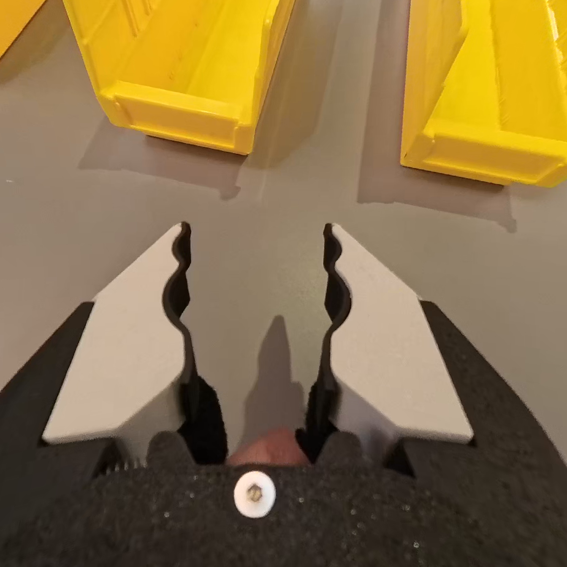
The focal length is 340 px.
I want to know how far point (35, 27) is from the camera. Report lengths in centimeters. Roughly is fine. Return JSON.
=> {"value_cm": 27}
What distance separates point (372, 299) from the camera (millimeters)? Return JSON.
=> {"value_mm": 95}
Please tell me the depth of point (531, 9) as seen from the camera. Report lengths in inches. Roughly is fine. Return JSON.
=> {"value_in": 11}
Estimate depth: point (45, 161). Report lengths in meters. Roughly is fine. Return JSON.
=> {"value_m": 0.23}
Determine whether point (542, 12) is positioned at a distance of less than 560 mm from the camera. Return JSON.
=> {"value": true}
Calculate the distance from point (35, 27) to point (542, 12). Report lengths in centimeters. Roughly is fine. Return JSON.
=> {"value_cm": 41}
